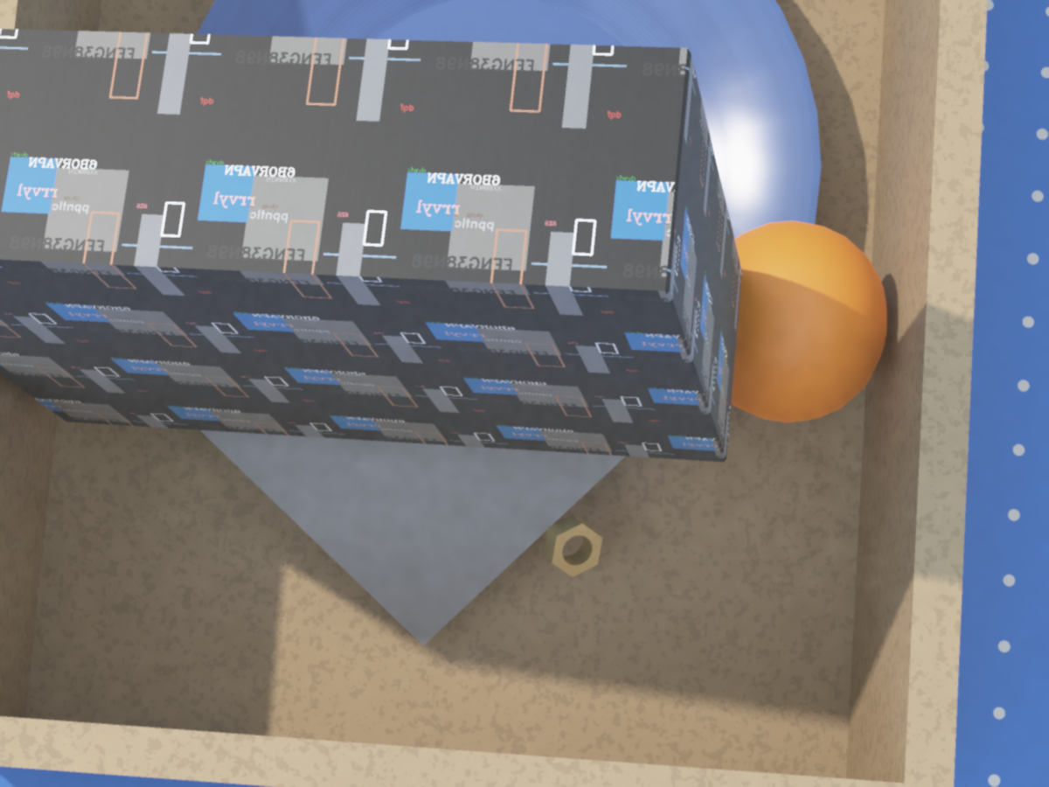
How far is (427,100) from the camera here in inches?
22.15

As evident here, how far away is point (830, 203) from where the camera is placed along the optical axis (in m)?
0.795

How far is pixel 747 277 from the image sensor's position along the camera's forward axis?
70.9 cm

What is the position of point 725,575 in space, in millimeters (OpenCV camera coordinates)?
(67, 61, 775)

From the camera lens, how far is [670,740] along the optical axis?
76.6 centimetres

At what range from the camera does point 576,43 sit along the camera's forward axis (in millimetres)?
800

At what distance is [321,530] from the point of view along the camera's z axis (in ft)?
2.461

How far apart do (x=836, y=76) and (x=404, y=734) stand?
27.0 cm

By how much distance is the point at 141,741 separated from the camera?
650 millimetres

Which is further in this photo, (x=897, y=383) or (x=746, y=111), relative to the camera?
(x=746, y=111)

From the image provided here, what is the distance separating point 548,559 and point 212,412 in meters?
0.122

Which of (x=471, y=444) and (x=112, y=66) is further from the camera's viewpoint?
(x=471, y=444)

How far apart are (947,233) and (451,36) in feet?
0.687

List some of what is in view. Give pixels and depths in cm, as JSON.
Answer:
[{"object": "box", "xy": [367, 240], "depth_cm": 55.5}]

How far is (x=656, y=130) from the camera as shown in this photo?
551 millimetres

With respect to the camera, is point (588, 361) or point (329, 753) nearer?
point (588, 361)

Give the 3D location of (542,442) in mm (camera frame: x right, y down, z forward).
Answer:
(5, 15, 697)

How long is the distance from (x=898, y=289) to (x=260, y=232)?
24.7 cm
